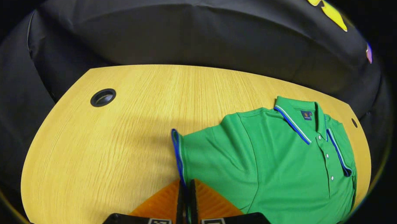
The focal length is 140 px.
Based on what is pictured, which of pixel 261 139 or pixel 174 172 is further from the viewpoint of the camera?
pixel 261 139

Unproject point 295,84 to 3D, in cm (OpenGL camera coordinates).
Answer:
(30.4, 10.9, -35.2)

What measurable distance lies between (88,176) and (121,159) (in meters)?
0.054

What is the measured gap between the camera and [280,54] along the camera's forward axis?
0.283 metres

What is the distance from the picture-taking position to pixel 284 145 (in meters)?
0.176

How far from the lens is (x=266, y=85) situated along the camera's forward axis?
0.972 feet

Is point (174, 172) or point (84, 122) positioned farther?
point (84, 122)

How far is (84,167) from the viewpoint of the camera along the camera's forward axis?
0.382 feet

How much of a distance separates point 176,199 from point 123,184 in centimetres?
7.0

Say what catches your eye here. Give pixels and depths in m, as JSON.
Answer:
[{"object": "wooden table", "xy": [108, 148], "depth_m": 0.142}, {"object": "green polo shirt", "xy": [282, 162], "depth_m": 0.155}]

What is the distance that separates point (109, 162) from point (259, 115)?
0.232 m

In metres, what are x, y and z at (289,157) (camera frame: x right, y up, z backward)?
(0.134, -0.070, -0.161)

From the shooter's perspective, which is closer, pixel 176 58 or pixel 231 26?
pixel 231 26

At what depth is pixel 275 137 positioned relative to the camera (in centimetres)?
18.6

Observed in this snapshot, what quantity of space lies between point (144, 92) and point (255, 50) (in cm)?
27.2

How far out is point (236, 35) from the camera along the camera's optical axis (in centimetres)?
25.8

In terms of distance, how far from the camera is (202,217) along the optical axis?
67 millimetres

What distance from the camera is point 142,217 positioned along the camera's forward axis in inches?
2.22
